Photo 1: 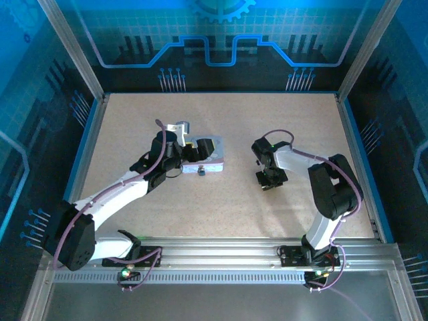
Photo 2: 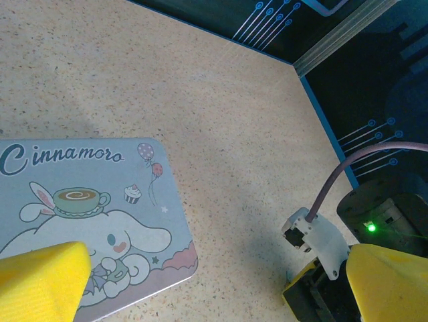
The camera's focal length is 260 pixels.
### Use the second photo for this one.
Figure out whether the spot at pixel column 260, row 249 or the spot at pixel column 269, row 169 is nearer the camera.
the spot at pixel column 260, row 249

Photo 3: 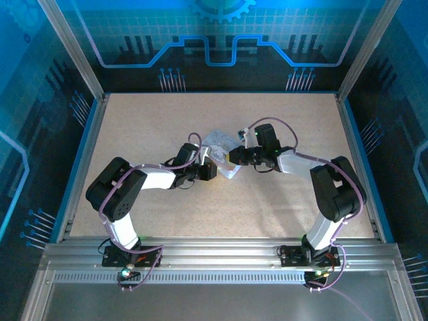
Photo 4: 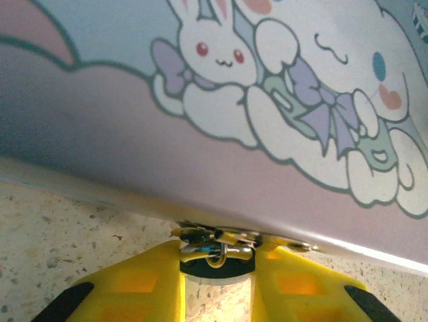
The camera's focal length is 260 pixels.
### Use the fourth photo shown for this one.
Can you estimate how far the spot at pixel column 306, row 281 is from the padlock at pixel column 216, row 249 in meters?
0.026 m

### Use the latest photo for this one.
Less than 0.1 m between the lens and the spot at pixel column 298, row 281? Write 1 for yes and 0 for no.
1

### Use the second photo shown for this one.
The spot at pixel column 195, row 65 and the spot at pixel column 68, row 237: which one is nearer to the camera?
the spot at pixel column 68, row 237

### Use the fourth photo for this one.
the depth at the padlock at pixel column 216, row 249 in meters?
0.077 m

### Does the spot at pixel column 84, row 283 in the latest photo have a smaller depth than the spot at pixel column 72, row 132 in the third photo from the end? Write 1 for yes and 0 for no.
1

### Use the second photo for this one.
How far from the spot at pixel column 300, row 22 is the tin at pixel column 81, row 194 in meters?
0.668 m

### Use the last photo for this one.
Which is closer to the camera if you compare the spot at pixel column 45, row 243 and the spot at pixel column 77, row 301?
the spot at pixel column 77, row 301

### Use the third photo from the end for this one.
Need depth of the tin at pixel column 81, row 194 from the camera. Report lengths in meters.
0.187 m

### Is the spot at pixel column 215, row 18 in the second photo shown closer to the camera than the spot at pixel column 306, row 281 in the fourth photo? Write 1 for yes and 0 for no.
0

